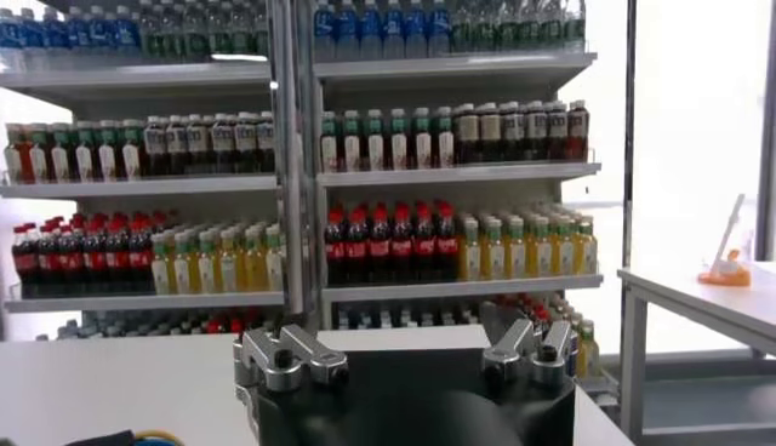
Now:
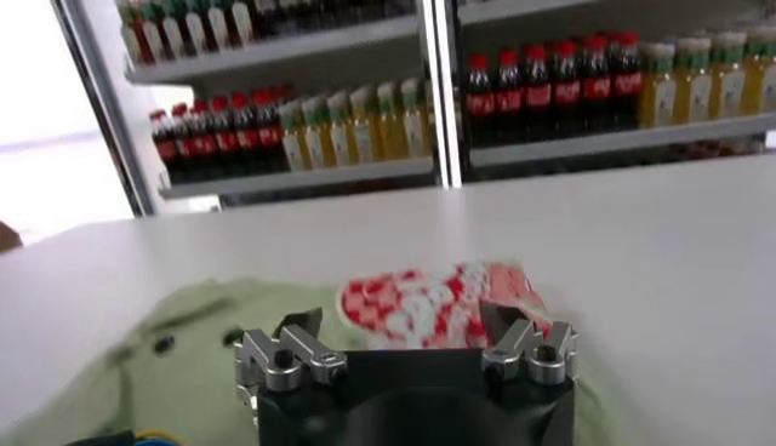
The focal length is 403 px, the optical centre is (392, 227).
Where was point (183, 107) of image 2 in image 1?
[56, 223]
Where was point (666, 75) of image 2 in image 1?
[473, 242]
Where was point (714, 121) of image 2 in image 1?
[509, 280]
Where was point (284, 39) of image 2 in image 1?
[167, 178]
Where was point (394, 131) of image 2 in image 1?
[258, 266]
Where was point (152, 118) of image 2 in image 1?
[17, 231]
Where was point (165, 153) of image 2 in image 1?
[23, 265]
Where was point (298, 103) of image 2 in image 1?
[173, 233]
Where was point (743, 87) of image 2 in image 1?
[525, 257]
